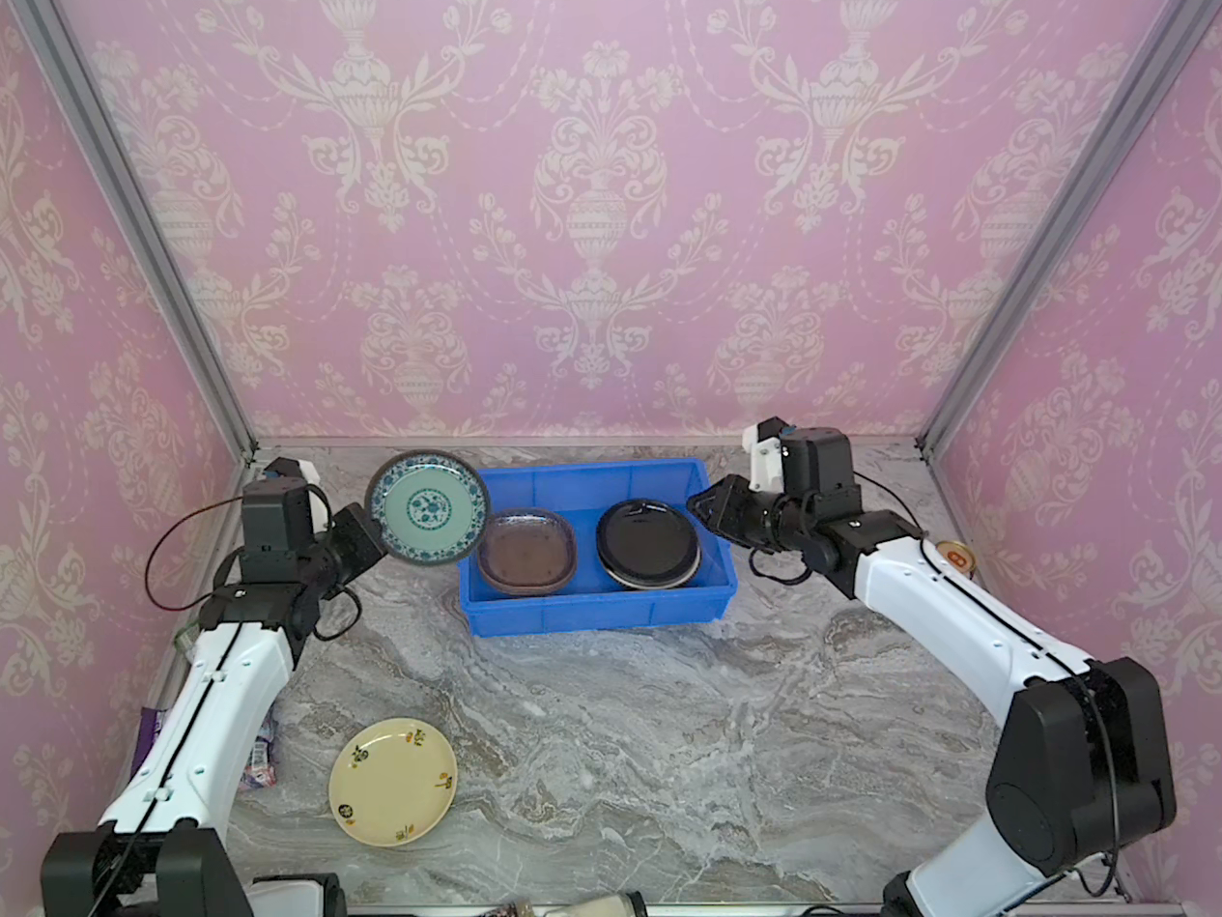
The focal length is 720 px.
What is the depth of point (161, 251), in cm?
97.4
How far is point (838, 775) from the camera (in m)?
0.88
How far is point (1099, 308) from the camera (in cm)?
90.1
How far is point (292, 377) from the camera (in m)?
1.18
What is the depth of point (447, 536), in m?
0.87
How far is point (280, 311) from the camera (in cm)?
107.2
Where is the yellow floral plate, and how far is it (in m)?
(392, 781), 0.868 m
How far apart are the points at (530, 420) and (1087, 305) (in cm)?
80.1
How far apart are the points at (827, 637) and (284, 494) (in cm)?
74.3
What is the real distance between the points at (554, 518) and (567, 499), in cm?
4.2
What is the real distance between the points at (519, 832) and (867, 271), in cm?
88.2
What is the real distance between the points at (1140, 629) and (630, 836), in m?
0.65
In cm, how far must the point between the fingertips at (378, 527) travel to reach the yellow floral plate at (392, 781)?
30.9
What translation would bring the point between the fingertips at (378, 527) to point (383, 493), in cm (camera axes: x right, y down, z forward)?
0.2, -4.1, 2.1
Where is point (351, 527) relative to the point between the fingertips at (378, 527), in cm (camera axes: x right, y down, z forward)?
-0.2, -0.2, -10.8
